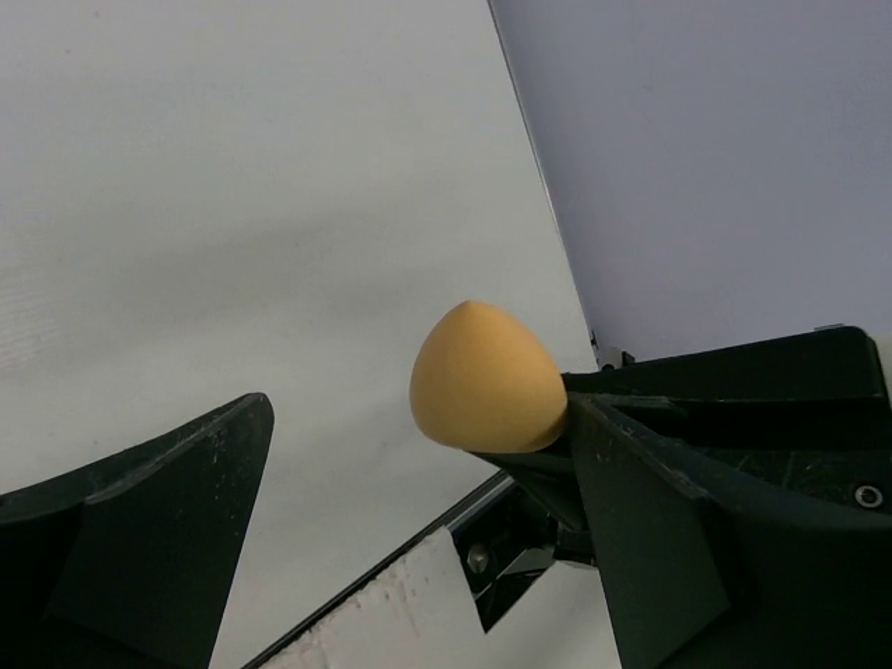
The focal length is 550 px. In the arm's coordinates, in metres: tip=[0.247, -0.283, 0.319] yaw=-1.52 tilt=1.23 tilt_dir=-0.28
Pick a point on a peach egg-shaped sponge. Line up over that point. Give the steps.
Peach egg-shaped sponge: pixel (488, 393)
Spot straight below the gripper: (420, 404)
Error right in the image ~ -0.004 m
Error up in the image ~ -0.001 m
Image right, in the arm's axes = (cos(yaw), sin(yaw)) = (cos(-1.52), sin(-1.52)) = (0.051, -0.999)
Image up, in the arm's axes = (-sin(yaw), cos(yaw)) = (0.999, 0.051)
Move = error right * image right + error up * image up = -0.004 * (0.051, -0.999) + (-0.001) * (0.999, 0.051) = (-0.001, 0.004) m
Target = tip + move = (0.247, -0.283) + (-0.001, 0.004) = (0.246, -0.279) m
Length of the move = sqrt((-0.001)**2 + 0.004**2) = 0.004 m
Lined up already (within 0.02 m)? 0.004 < 0.02, so yes
